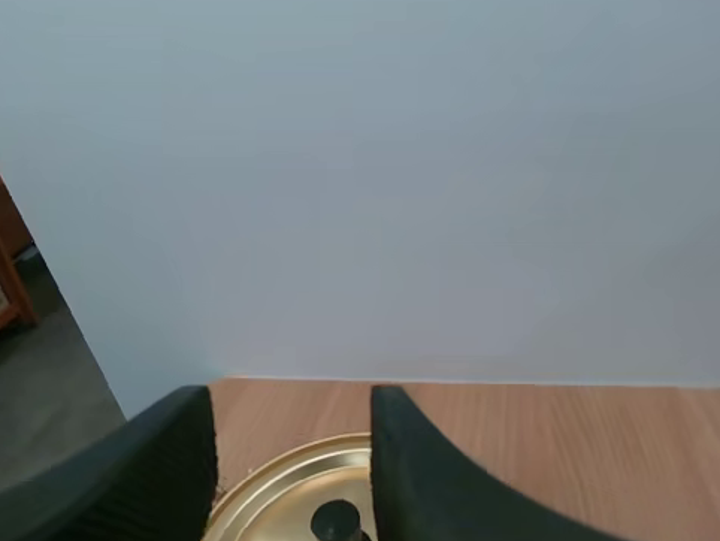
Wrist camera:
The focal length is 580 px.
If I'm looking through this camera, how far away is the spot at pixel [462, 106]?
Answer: 372 mm
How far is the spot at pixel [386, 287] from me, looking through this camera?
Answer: 462 mm
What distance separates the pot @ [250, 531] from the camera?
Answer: 308 mm
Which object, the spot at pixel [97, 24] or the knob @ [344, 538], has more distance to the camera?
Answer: The spot at pixel [97, 24]
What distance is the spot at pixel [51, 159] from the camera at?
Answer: 472 mm
